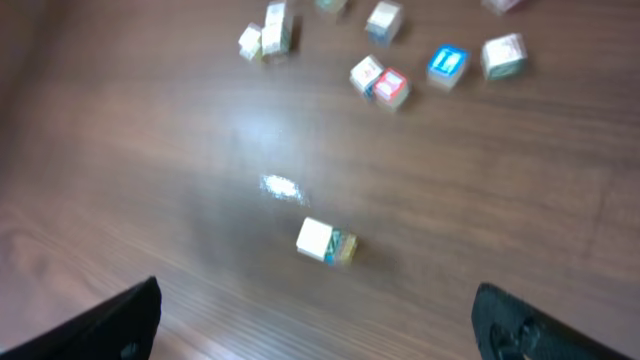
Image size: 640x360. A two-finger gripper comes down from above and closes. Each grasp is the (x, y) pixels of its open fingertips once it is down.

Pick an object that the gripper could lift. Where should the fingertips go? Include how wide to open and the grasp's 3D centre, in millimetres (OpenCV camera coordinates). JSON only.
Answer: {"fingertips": [[365, 106], [394, 70]], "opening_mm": 58, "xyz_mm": [79, -115, 410]}

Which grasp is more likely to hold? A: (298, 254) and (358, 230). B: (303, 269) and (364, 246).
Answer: A

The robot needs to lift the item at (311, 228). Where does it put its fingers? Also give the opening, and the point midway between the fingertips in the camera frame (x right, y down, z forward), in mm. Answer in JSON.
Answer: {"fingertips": [[316, 210], [332, 273]], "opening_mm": 67, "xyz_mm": [8, 64, 337]}

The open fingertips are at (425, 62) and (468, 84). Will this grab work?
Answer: Yes

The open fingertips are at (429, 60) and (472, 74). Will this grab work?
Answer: Yes

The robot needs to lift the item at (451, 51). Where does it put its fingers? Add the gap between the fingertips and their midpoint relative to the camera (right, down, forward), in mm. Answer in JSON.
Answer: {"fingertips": [[423, 88], [469, 53]], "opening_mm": 64, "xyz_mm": [153, -128, 382]}

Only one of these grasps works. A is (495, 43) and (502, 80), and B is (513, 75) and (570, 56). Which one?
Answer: A

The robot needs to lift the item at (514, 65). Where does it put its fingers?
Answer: [[473, 70], [526, 54]]

